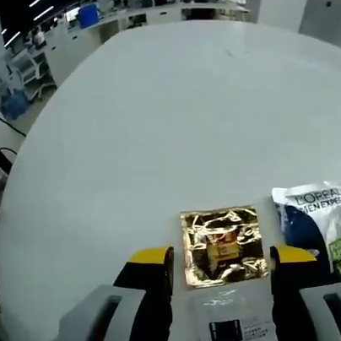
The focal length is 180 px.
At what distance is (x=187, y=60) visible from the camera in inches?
12.64

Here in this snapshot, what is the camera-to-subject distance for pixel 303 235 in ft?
0.366

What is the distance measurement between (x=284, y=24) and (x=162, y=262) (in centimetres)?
296.3

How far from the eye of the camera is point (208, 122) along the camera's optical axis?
20.4cm

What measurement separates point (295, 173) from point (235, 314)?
0.146 meters

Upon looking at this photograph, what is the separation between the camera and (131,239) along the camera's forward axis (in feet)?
0.471

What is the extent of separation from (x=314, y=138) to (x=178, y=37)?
498 mm

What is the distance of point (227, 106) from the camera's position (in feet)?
0.713

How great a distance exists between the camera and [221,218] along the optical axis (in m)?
0.139

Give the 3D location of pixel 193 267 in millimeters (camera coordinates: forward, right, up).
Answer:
(122, 14, -74)

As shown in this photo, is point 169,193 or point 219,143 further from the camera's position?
point 219,143

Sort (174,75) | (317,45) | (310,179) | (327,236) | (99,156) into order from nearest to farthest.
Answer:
(327,236) < (310,179) < (99,156) < (174,75) < (317,45)

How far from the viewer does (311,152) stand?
0.158 meters

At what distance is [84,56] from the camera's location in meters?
1.822

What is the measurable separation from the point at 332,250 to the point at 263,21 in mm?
2746

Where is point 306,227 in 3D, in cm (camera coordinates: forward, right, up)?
(11.4, 11.3, -5.0)

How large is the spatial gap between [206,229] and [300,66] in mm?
441

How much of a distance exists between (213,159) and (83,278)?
0.175 meters

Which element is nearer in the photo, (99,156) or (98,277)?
(98,277)

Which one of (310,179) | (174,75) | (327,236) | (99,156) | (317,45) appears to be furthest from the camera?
(317,45)

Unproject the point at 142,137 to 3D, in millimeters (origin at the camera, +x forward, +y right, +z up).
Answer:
(206, -34, 37)

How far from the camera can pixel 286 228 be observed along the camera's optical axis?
0.119m

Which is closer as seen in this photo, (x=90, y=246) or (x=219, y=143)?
(x=90, y=246)
